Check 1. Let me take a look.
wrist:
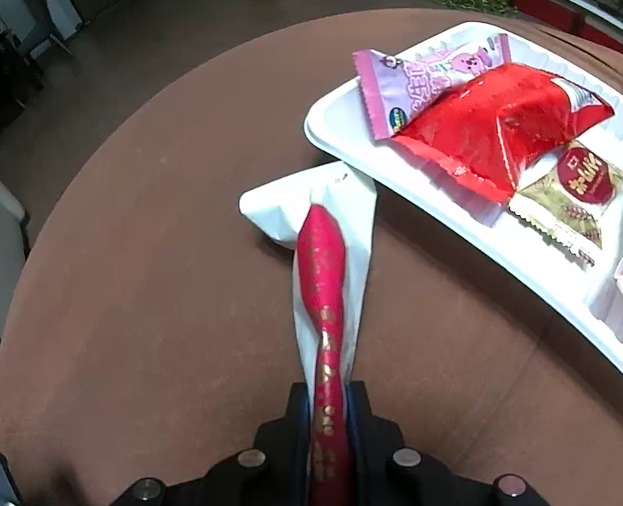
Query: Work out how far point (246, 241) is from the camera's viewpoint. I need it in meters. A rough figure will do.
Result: Approx. 0.18 metres
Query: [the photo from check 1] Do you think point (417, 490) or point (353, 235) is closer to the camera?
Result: Point (417, 490)
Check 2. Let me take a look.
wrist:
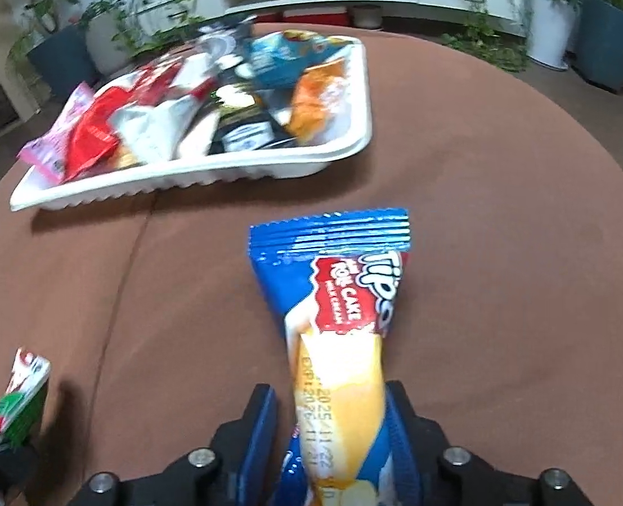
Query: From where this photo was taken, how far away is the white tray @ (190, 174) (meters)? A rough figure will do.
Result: Approx. 0.18 metres
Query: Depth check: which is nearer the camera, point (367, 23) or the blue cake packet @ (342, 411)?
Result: The blue cake packet @ (342, 411)
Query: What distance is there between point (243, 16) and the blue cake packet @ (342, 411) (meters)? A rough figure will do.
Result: Approx. 0.25 metres
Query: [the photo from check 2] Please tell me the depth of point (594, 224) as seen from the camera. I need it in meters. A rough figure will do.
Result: Approx. 0.15 metres
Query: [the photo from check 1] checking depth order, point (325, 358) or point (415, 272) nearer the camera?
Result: Point (325, 358)
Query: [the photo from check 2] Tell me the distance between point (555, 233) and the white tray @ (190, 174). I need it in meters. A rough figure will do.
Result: Approx. 0.20 metres
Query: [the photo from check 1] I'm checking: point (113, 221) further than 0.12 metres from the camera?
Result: Yes
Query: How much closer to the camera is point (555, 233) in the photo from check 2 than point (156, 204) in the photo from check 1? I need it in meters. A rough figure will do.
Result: 0.06 metres
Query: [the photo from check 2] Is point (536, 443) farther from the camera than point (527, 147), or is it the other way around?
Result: Point (527, 147)
